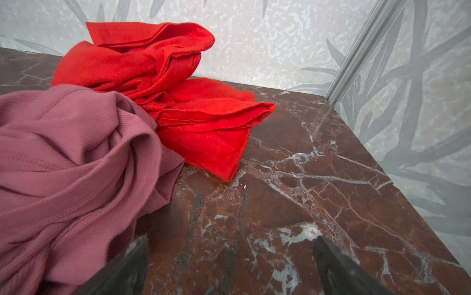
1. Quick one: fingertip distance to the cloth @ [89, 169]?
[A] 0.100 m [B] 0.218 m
[A]
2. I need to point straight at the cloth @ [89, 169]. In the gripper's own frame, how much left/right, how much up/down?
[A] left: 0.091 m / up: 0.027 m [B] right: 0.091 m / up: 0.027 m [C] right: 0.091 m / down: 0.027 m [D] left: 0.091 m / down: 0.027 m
[A]
